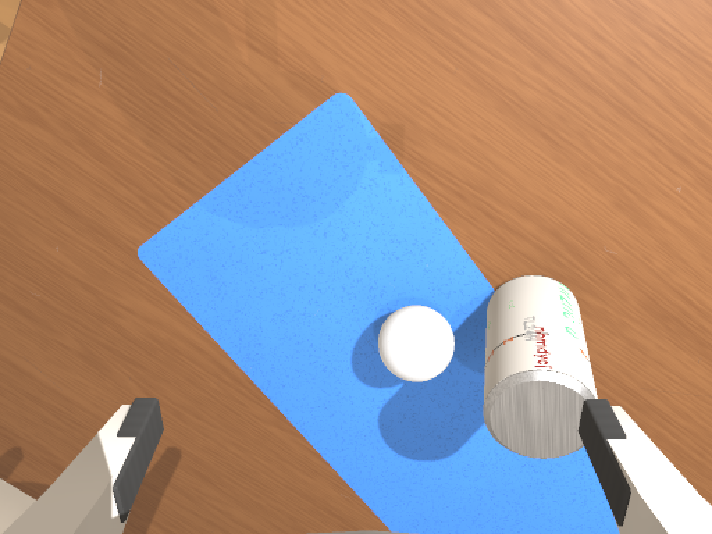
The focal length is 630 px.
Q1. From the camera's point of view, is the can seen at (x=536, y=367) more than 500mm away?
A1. No

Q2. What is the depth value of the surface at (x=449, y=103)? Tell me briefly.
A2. The scene depth at the surface at (x=449, y=103) is 416mm.

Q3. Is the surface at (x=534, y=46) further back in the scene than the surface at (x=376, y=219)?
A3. No

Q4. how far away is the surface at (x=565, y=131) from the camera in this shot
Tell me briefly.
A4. The surface at (x=565, y=131) sits 409mm from the camera.

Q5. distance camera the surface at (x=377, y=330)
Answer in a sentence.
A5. The picture puts the surface at (x=377, y=330) at a depth of 510mm.

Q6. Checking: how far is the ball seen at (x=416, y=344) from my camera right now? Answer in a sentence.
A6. Looking through the camera, the ball seen at (x=416, y=344) is about 446mm away.

